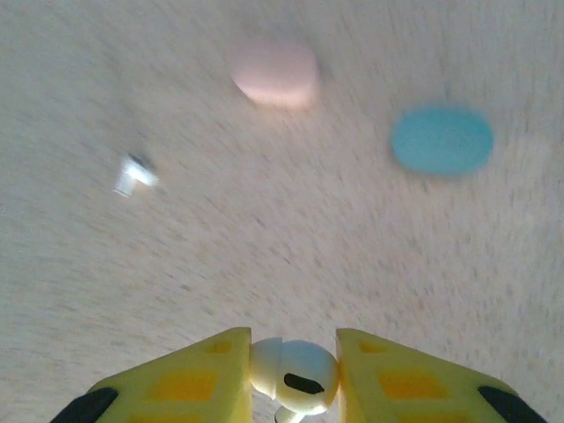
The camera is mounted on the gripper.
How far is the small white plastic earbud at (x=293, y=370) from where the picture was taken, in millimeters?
82mm, roughly.

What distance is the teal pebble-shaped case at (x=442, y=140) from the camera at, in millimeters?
225mm, roughly.

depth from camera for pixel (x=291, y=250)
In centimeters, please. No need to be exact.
The depth is 27cm.

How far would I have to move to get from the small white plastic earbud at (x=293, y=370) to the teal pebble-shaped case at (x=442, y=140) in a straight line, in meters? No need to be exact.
That's roughly 0.19m.

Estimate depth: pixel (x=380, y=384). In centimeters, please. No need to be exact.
Close to 7cm.

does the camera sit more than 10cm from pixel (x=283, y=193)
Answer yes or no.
Yes

